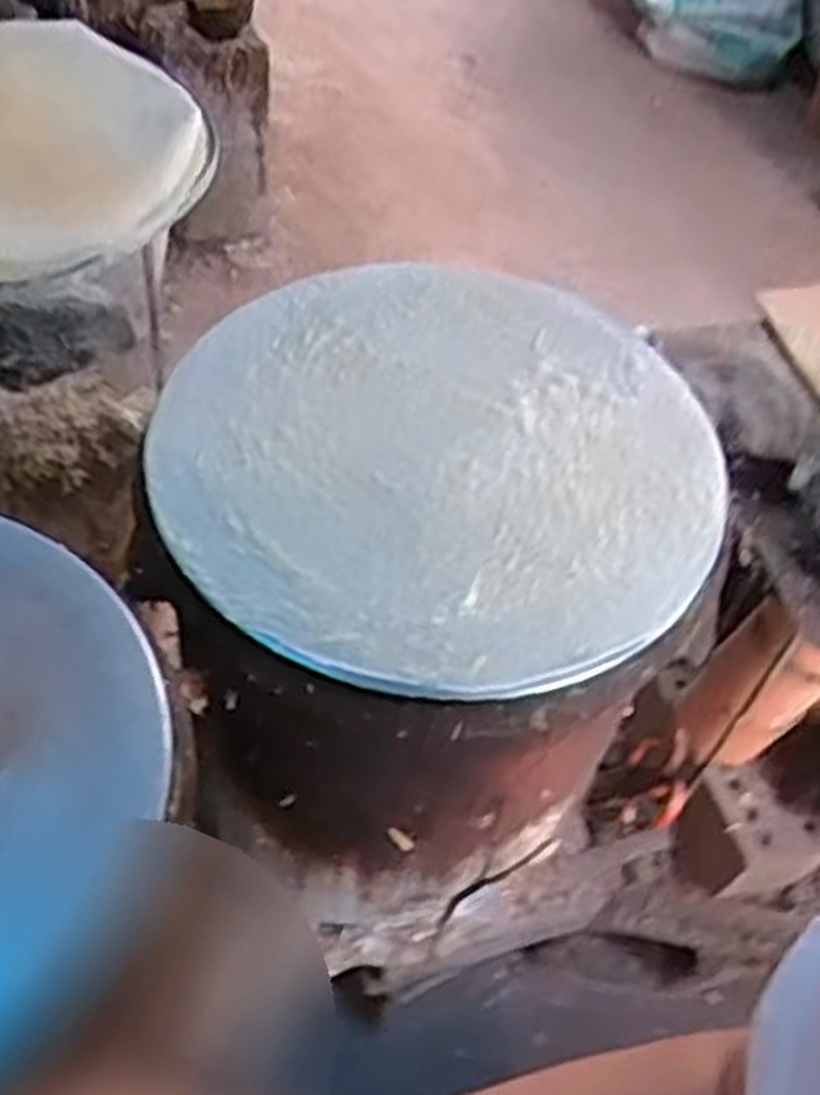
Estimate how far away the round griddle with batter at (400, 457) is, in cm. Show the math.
Edges: (143, 483), (728, 483)
Real span ≈ 38.0 cm
Span in the image = 728 - 143 = 585 px
Focal length ≈ 1110 px
Distance from the camera = focal length × real span / span in the image = 1110 × 38.0 / 585 = 72.1 cm
